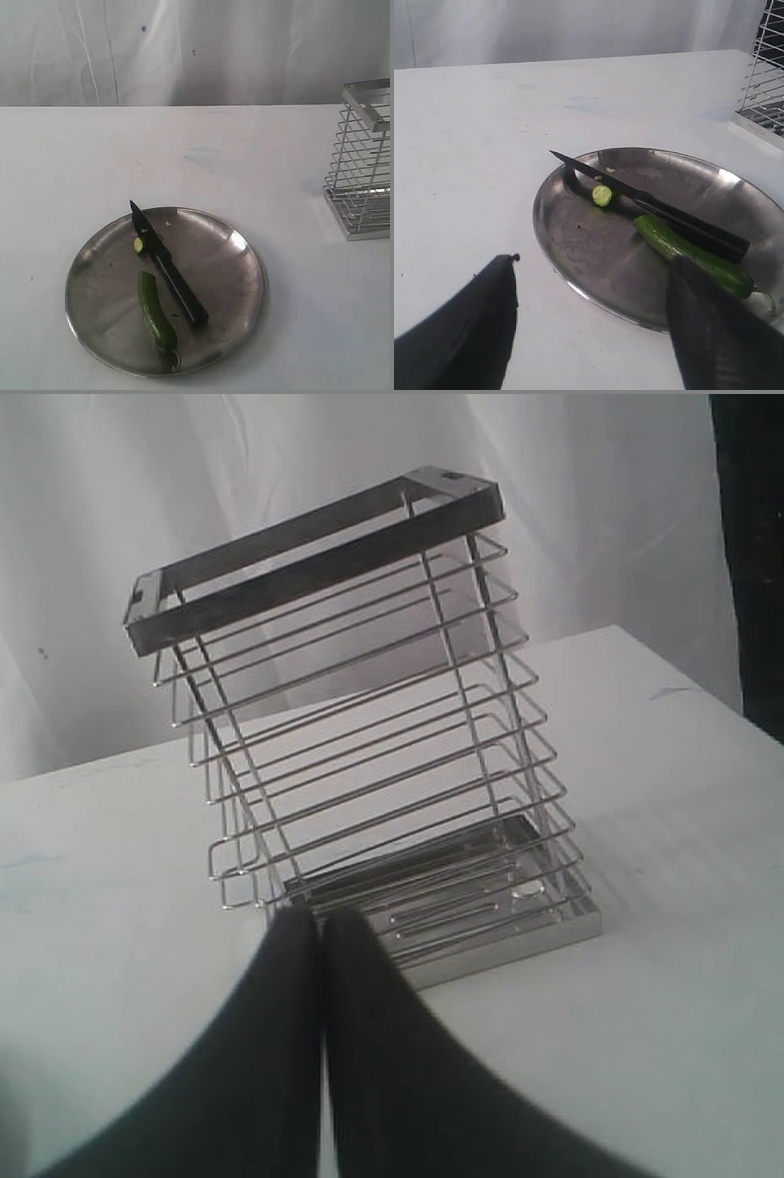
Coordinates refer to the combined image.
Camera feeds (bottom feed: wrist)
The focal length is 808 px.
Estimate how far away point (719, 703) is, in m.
0.558
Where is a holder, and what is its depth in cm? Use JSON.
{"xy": [357, 734], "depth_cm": 64.7}
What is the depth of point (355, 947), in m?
0.102
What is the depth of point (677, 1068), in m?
0.319
